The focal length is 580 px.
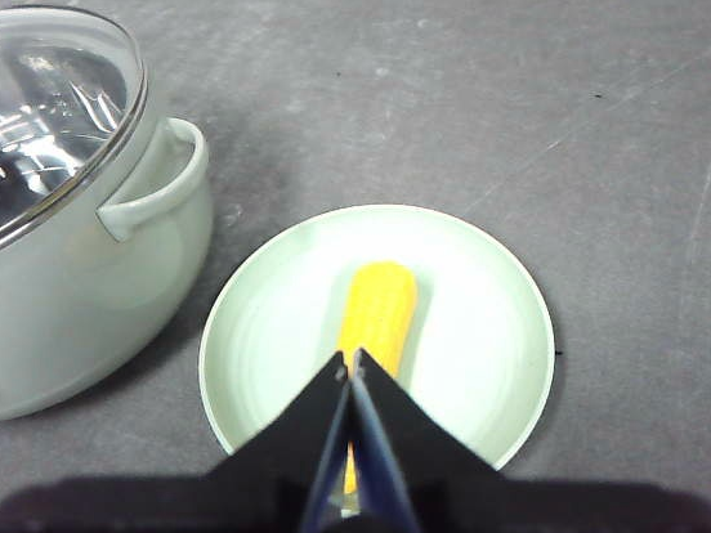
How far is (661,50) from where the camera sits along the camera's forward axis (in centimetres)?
50.2

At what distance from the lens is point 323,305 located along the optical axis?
1.235 feet

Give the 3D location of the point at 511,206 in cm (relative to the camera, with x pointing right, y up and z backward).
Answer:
(11.2, 4.3, -41.5)

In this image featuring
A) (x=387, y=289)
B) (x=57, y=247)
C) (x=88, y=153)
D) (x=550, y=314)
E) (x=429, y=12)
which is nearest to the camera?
(x=57, y=247)

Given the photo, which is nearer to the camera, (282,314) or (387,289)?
(387,289)

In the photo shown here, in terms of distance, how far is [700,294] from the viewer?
355 millimetres

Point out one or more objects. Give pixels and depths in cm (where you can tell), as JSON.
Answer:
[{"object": "yellow-orange corn", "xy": [381, 309], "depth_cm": 32.6}, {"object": "pale green plate", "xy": [483, 331], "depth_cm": 35.1}, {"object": "glass lid", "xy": [18, 113]}, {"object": "steamer", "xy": [72, 294], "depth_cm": 28.9}]

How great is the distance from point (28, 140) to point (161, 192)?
204 millimetres

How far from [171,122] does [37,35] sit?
0.465 ft

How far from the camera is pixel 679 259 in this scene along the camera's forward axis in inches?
14.62

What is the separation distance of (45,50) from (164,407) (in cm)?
24.9

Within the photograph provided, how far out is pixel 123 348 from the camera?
0.334 metres

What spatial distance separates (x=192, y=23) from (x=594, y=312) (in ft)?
1.677

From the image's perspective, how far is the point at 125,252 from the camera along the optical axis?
303mm

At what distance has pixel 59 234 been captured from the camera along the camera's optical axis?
271mm

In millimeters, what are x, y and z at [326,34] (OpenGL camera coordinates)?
(-29, 235, -581)

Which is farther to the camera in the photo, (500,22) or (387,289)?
(500,22)

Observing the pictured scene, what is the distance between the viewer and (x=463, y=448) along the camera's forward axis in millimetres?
89
